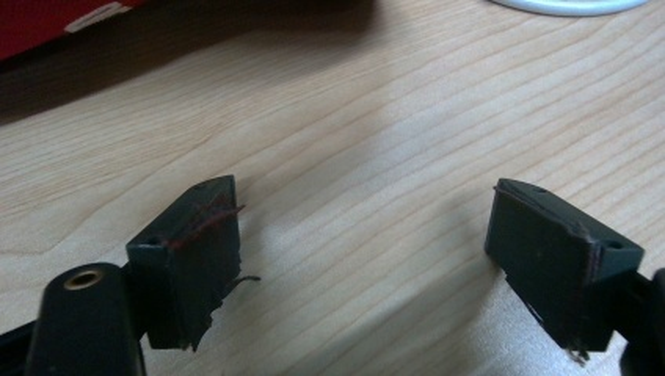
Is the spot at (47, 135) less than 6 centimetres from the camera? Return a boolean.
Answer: False
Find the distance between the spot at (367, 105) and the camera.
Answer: About 0.126 metres.
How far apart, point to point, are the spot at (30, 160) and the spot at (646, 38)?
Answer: It's about 0.244 metres.
